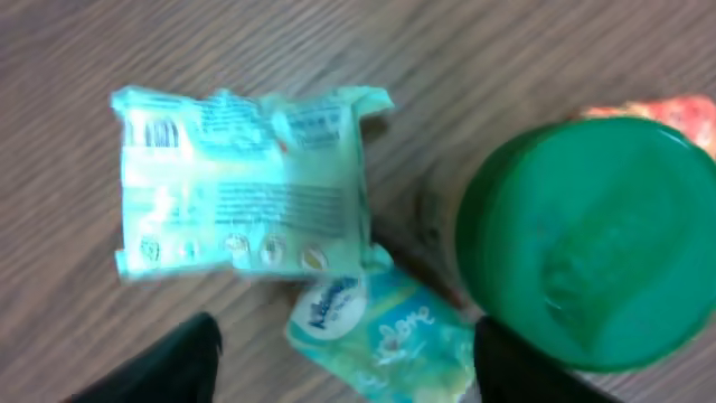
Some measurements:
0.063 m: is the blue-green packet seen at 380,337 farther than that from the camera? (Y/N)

Y

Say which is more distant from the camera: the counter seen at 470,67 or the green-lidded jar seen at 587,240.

The more distant is the counter.

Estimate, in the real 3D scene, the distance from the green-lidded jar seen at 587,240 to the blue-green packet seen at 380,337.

It comes to 0.082 m.

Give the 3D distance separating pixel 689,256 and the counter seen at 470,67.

Somewhere around 0.113 m.

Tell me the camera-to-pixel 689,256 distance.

I'd estimate 0.092 m.

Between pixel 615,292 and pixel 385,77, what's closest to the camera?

Pixel 615,292 is in front.

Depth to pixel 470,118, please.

Estimated at 0.170 m.

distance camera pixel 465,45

Close to 0.168 m.

